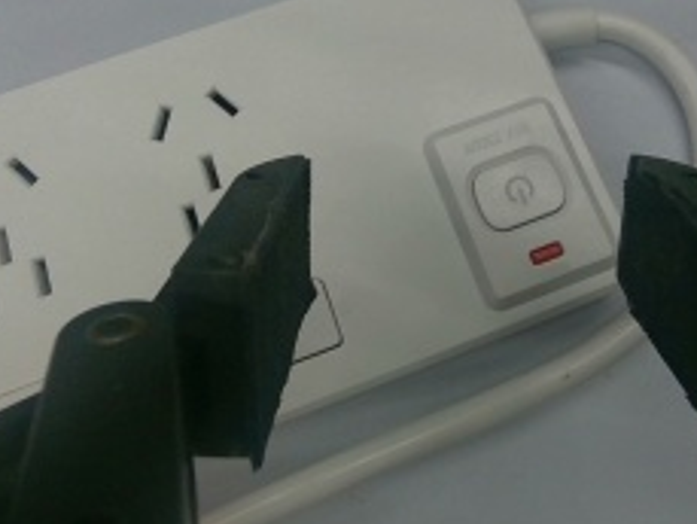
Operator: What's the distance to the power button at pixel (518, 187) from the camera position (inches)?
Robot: 5.3 inches
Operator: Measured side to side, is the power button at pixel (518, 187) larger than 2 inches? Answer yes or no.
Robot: No
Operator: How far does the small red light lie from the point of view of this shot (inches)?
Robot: 5.1 inches
